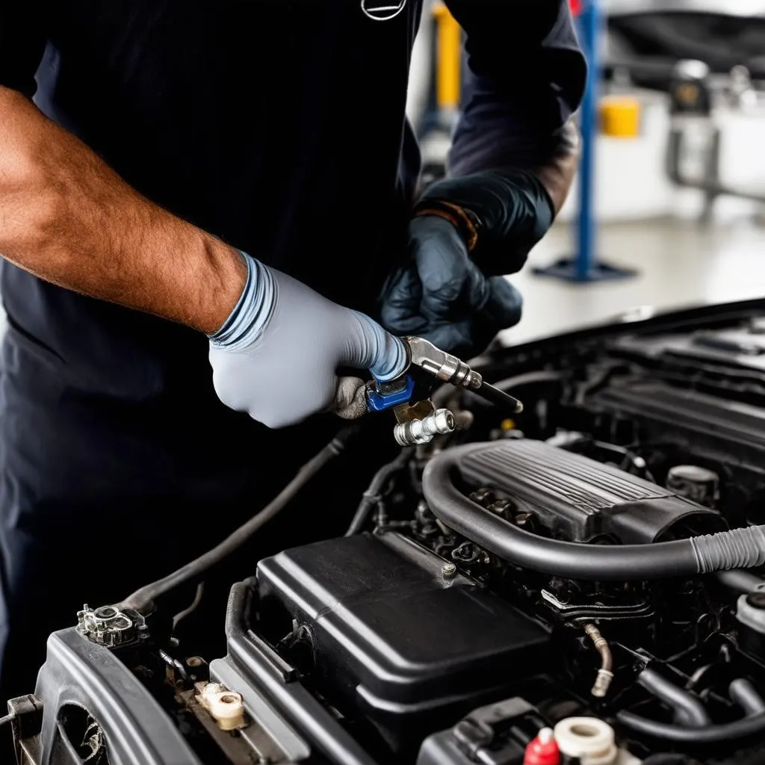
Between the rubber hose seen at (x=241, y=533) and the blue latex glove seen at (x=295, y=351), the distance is 0.27 meters.
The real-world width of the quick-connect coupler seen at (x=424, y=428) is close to 0.02 meters.
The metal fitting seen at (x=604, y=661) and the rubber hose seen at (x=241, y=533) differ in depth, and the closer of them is the metal fitting.
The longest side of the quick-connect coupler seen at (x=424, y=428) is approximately 0.06 meters.
